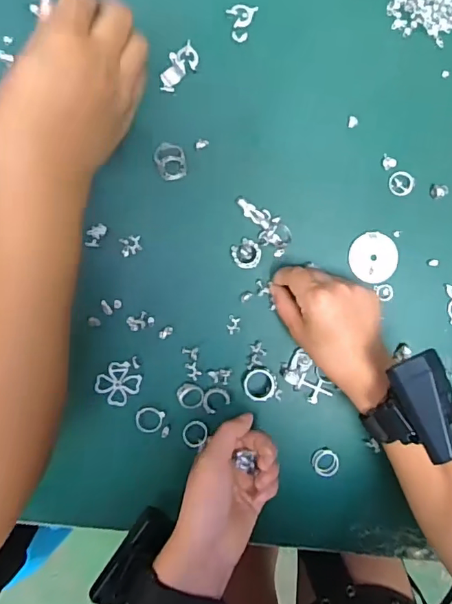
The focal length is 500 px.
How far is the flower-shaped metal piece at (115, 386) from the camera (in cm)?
42.1
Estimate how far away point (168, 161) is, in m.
0.402
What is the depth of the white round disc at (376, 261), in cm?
43.6
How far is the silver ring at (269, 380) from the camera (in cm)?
42.7
